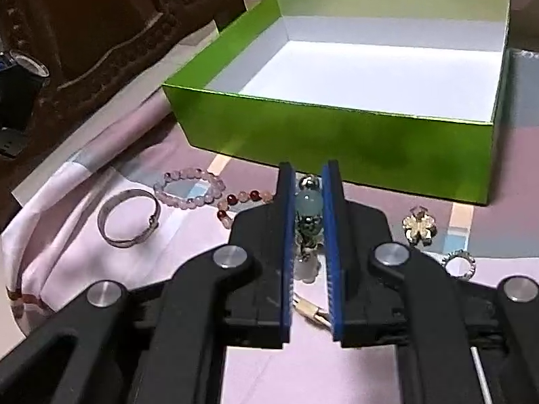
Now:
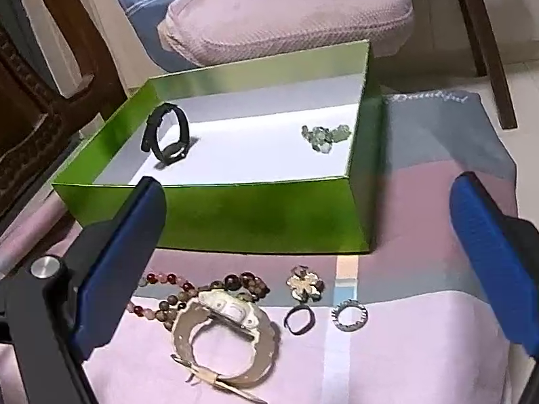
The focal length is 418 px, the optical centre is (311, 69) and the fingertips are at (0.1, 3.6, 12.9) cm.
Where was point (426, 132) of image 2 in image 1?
out of view
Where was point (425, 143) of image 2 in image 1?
out of view
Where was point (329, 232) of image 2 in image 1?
[448, 177]
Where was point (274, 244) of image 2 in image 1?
[390, 179]
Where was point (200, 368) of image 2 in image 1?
[300, 299]
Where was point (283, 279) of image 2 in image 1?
[397, 217]
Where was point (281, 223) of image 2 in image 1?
[400, 159]
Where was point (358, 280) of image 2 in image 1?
[470, 232]
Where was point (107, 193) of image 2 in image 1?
[217, 100]
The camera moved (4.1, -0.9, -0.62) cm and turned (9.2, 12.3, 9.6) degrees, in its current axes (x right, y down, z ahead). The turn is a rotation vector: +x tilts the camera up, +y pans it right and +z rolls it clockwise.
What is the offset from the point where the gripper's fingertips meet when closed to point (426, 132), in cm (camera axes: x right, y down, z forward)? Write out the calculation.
Same point in image 1: out of view, so can't triangulate
Depth by eye ≈ 37.0 cm
Right of the camera ≈ 10.6 cm
Down from the camera ≈ 5.8 cm
From the fingertips = (right, down, depth) - fingertips = (10.6, 5.8, 37.0) - (0.1, 3.6, 12.9) = (10.5, 2.2, 24.1) cm
If I closed now, would that point be between the fingertips? no
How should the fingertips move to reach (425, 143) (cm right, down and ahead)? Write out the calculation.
Same point in image 1: out of view, so can't triangulate
Depth by eye ≈ 35.6 cm
Right of the camera ≈ 10.1 cm
Down from the camera ≈ 6.5 cm
From the fingertips = (right, down, depth) - fingertips = (10.1, 6.5, 35.6) - (0.1, 3.6, 12.9) = (10.0, 2.9, 22.7) cm
If I closed now, would that point be between the fingertips? no
